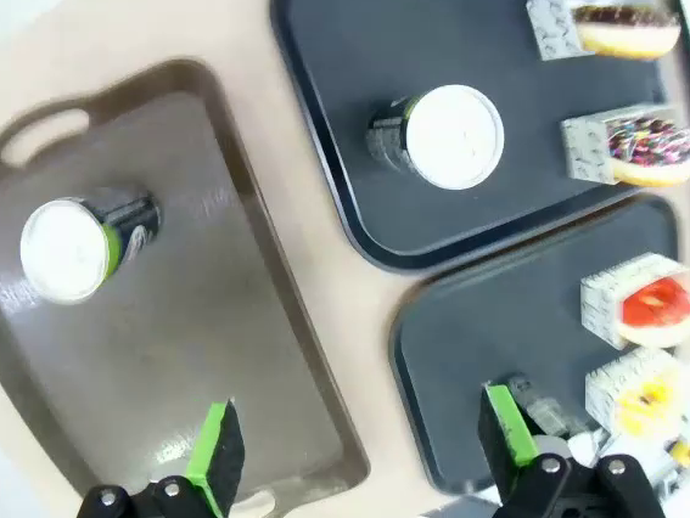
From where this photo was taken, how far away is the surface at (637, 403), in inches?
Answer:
Maybe 14.5 inches.
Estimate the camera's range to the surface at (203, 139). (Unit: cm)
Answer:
It's roughly 29.7 centimetres from the lens.
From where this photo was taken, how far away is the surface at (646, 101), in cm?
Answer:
Its depth is about 33.7 centimetres.
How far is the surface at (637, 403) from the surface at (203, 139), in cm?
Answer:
47.0 centimetres
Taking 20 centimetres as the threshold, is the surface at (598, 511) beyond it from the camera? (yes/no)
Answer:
No.
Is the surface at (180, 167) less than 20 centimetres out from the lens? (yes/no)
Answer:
No.
